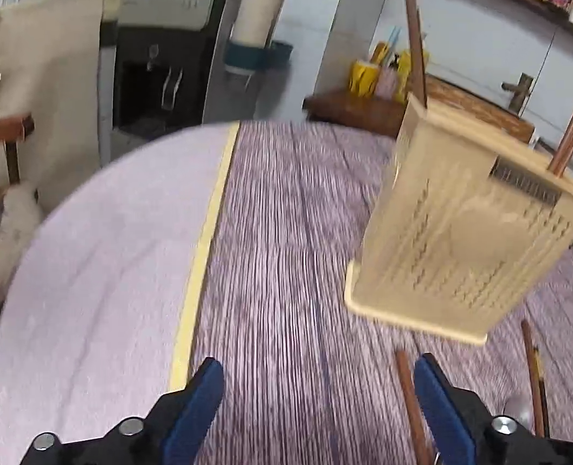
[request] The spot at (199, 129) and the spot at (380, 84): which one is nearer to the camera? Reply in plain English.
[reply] In the comparison between the spot at (199, 129) and the spot at (380, 84), the closer to the camera is the spot at (199, 129).
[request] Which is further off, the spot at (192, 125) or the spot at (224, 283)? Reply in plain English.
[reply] Between the spot at (192, 125) and the spot at (224, 283), the greater distance from the camera belongs to the spot at (192, 125).
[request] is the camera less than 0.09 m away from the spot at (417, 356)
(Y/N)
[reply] N
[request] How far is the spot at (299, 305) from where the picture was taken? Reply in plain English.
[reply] The distance between the lens and the spot at (299, 305) is 0.240 m.
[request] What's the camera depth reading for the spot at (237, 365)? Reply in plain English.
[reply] Measured from the camera, the spot at (237, 365) is 0.190 m away.
